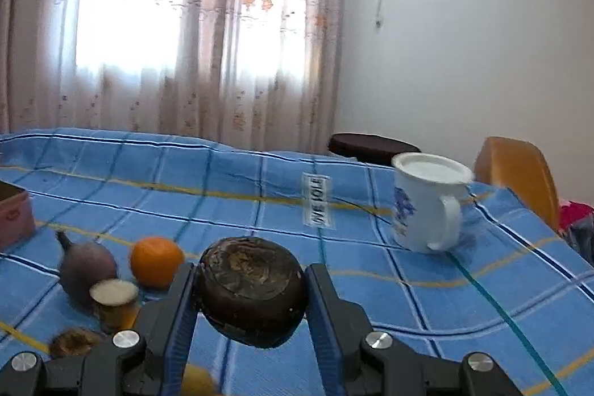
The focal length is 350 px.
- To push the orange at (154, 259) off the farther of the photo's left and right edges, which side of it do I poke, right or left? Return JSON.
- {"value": "left"}
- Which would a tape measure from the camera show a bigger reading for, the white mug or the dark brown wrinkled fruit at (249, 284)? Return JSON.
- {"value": "the white mug"}
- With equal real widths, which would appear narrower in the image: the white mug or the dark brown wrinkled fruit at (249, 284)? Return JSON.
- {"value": "the white mug"}
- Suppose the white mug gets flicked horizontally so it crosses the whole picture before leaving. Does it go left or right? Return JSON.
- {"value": "left"}
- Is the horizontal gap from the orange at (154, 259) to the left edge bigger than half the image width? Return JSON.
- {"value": "no"}
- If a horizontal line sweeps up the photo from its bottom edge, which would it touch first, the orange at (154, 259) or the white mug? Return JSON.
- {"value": "the orange"}
